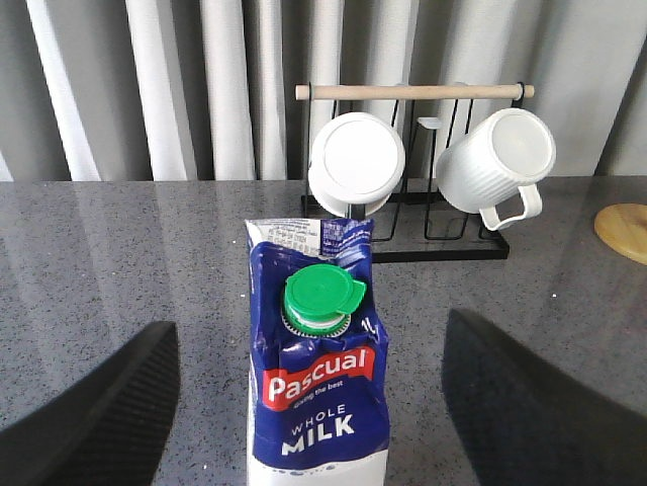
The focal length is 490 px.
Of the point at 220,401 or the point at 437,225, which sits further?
the point at 437,225

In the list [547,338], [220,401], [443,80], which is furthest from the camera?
[443,80]

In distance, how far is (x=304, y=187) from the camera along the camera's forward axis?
26.31 inches

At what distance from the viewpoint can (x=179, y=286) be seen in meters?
0.50

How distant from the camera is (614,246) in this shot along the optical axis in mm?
587

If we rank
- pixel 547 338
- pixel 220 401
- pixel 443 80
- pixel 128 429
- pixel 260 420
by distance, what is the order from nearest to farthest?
pixel 128 429 < pixel 260 420 < pixel 220 401 < pixel 547 338 < pixel 443 80

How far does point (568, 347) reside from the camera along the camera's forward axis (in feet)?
1.49

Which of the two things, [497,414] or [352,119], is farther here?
[352,119]

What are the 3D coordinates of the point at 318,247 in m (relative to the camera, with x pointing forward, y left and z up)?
(0.242, 0.003, -0.013)

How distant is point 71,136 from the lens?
0.63 metres

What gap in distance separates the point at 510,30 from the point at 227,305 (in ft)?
1.53

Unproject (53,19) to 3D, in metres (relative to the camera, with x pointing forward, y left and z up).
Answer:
(0.546, 0.296, 0.219)

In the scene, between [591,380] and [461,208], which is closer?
[591,380]

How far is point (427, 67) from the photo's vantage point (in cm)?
65.9

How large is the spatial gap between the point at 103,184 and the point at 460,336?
2.118ft

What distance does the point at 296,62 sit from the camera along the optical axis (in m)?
0.63

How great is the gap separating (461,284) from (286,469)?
33.6 cm

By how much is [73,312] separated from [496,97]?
0.47 meters

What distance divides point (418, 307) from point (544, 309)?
12.6 cm

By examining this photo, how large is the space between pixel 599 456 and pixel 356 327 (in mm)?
156

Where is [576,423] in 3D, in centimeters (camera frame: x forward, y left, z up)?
(6.9, -3.5, -2.8)

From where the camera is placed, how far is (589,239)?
1.975ft

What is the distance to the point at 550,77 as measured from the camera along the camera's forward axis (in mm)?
673
